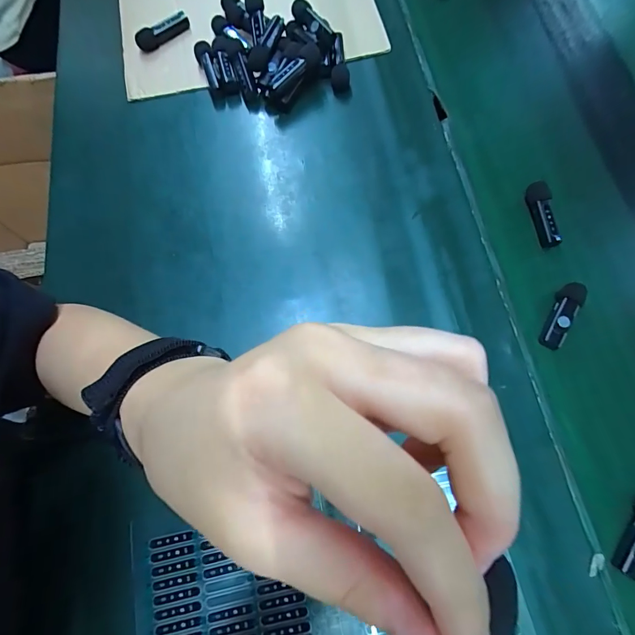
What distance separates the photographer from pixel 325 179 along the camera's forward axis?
1.218 feet

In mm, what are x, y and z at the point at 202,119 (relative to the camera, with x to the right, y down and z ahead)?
(-126, -217, 406)

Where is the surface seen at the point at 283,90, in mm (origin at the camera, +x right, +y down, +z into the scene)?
(-35, -233, 380)

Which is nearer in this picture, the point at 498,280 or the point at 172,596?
the point at 172,596

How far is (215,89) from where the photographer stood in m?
0.397

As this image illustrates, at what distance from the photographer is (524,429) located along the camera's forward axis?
0.295 m

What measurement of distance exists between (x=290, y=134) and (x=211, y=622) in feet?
1.413

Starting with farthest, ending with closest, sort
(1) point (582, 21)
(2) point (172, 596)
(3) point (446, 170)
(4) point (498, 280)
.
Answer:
(1) point (582, 21)
(3) point (446, 170)
(4) point (498, 280)
(2) point (172, 596)

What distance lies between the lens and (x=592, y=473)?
0.303 metres

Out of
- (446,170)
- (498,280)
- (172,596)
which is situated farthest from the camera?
(446,170)

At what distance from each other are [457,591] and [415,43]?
0.526 m

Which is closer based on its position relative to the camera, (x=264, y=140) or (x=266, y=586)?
(x=266, y=586)

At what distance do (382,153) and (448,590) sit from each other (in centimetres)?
37.8

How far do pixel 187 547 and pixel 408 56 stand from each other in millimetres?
526

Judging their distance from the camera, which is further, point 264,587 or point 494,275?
point 494,275

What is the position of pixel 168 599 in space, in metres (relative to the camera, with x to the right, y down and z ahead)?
(-0.105, 0.200, 0.263)

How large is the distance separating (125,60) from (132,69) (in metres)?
0.017

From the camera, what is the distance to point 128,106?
414 mm

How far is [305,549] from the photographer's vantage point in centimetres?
8.7

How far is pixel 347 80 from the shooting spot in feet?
1.294

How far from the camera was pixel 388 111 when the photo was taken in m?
0.391

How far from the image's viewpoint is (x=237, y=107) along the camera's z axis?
1.338 feet
